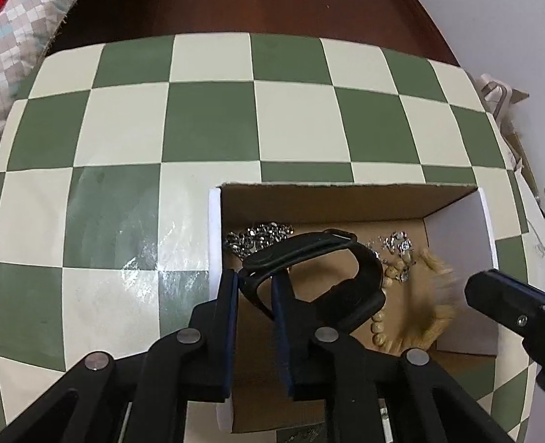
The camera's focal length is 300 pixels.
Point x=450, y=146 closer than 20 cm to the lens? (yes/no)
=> no
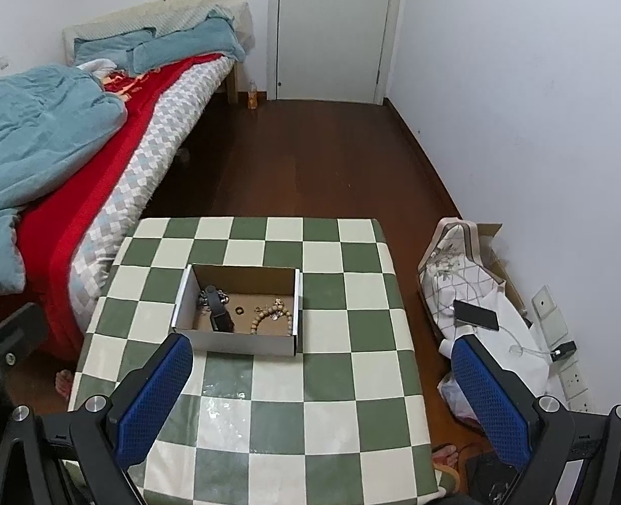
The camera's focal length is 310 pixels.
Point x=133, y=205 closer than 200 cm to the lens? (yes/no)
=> yes
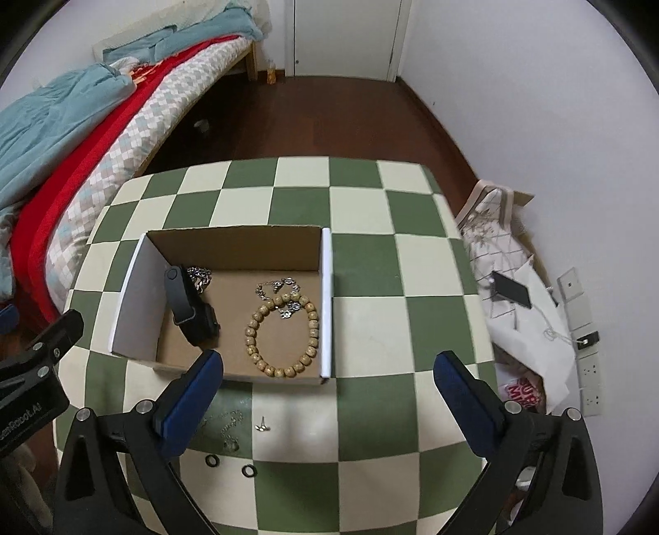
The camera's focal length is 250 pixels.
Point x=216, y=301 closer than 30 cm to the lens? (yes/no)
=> yes
